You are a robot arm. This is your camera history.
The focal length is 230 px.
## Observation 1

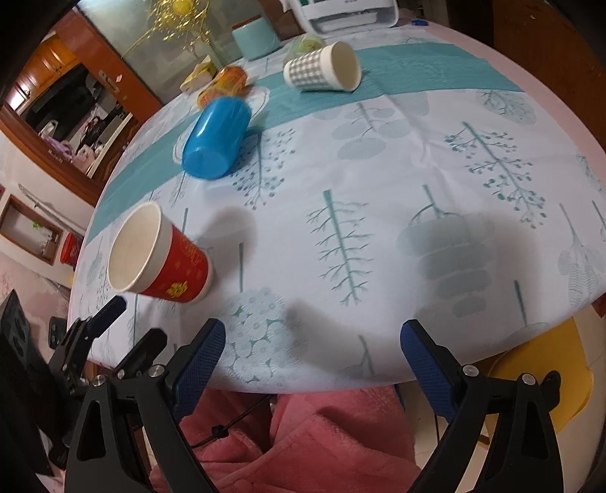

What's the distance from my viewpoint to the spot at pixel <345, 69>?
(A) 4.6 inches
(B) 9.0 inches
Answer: B
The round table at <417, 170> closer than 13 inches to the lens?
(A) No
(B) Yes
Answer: B
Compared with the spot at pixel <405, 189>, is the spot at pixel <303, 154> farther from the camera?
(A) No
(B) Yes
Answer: B
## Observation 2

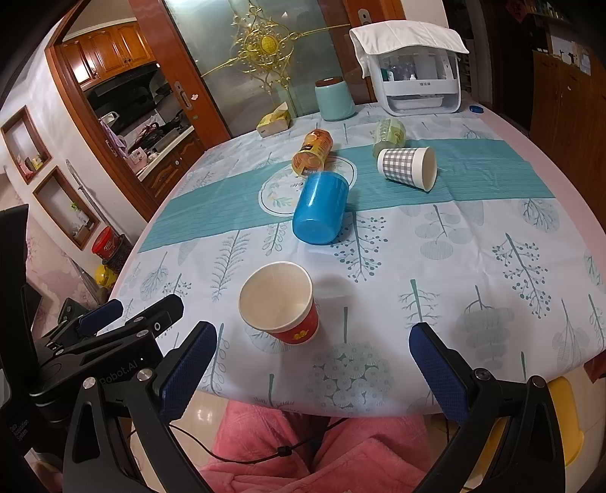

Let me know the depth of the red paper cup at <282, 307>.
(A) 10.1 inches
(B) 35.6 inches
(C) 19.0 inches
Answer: A
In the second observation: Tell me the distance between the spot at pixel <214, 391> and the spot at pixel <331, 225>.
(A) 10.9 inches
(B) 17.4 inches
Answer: A
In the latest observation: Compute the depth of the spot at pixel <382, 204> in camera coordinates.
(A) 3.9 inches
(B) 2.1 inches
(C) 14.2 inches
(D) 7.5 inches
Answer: C
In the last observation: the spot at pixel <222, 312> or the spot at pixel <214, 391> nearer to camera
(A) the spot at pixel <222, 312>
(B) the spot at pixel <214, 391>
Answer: B
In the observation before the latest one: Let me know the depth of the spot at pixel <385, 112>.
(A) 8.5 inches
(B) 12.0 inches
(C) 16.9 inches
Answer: A
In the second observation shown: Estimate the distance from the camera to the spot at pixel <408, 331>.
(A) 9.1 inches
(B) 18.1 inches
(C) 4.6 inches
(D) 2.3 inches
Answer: A
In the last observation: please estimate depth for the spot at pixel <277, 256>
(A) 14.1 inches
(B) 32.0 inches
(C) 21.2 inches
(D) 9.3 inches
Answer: A
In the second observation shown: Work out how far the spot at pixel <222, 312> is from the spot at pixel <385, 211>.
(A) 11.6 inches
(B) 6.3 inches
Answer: A
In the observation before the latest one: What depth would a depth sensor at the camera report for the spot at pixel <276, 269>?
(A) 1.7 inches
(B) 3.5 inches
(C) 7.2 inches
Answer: C
